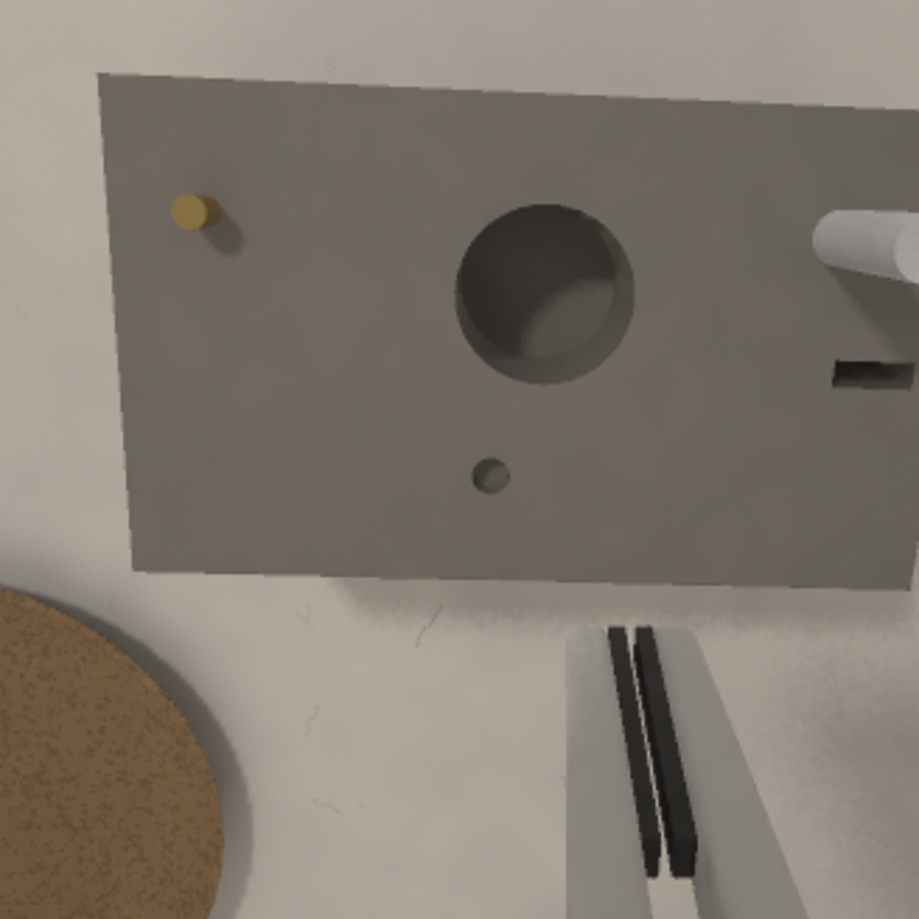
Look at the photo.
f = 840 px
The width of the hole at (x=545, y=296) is 32 millimetres.
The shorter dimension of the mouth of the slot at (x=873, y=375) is 5 millimetres.
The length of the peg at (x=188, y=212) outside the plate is 8 millimetres.
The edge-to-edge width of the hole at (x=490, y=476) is 7 millimetres.
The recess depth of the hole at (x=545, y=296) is 26 millimetres.
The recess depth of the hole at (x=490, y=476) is 5 millimetres.
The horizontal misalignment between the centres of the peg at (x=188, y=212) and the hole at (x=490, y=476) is 69 millimetres.
